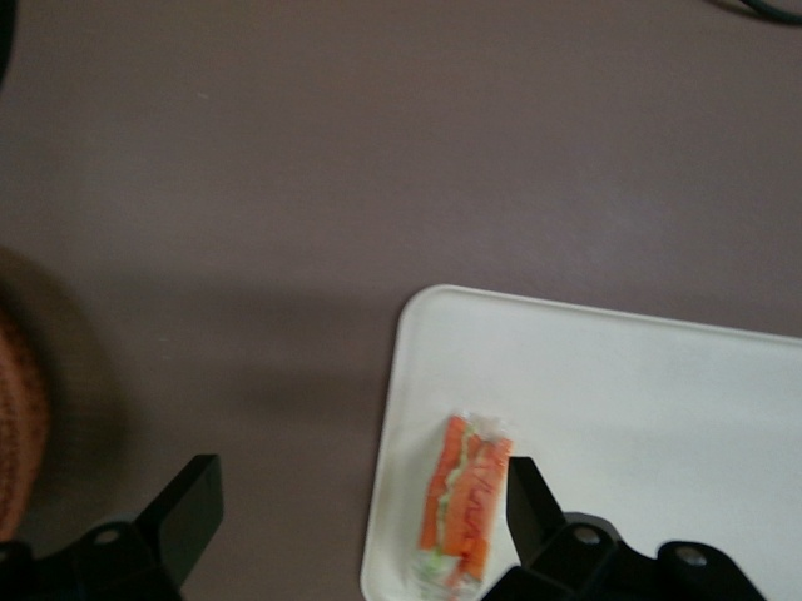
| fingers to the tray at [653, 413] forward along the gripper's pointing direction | 194 millimeters |
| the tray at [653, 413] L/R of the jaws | right |
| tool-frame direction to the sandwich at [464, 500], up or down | down |
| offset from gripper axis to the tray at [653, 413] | right 202 millimeters, down 62 millimeters |
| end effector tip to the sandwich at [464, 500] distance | 165 millimeters |
